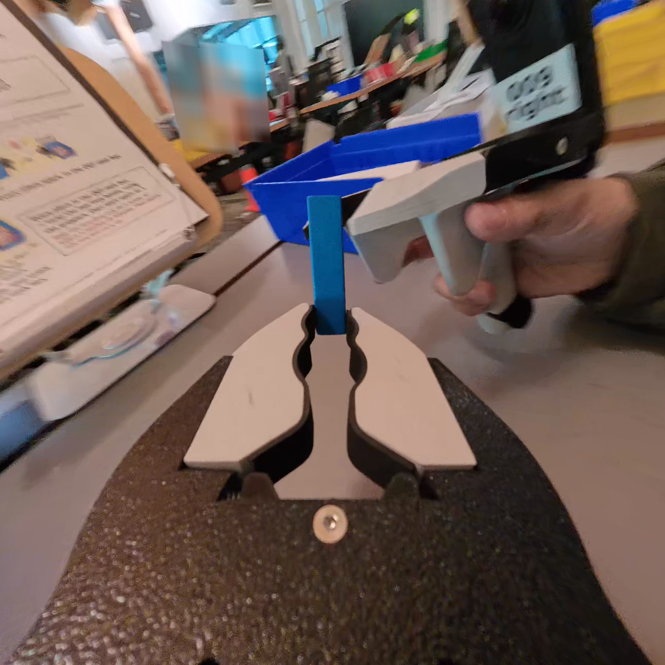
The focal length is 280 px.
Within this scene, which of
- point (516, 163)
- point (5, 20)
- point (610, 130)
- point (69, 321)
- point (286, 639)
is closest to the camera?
point (286, 639)

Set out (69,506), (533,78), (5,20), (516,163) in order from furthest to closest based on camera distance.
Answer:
(5,20) → (69,506) → (533,78) → (516,163)

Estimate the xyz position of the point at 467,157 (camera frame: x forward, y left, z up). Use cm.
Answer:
(10.7, -5.1, 6.7)

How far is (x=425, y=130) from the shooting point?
1.347 ft

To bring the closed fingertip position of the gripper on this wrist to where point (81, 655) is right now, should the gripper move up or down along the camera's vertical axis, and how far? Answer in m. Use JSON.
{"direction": "down", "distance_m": 0.053}

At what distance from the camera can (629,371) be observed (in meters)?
0.179

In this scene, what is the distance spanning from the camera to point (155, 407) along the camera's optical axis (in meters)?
0.278

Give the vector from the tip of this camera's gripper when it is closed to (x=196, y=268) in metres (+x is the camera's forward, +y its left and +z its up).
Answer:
(0.387, 0.257, 0.111)

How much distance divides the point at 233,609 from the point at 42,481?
0.330m

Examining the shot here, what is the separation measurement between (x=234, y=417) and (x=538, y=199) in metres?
0.163

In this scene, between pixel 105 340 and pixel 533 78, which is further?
pixel 105 340

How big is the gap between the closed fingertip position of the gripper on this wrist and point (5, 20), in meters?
0.441

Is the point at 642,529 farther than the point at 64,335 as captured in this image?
No

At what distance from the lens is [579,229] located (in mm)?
151

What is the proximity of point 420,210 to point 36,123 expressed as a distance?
382 millimetres

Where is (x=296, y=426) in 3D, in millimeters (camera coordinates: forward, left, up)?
(70, 9, -24)

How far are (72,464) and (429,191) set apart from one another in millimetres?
352

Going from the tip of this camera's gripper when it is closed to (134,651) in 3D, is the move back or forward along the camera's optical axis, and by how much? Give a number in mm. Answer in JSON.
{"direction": "back", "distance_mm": 106}

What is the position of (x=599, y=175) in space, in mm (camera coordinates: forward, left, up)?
(366, -351, 206)

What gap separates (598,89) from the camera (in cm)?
14.9

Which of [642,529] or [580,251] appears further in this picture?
[580,251]

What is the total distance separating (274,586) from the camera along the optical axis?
0.138 ft

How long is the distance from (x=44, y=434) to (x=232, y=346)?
0.211 metres

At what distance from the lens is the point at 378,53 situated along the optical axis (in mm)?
2803

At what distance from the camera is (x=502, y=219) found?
0.394ft

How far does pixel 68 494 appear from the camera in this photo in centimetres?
22.8

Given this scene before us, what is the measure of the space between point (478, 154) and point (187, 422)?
0.440ft
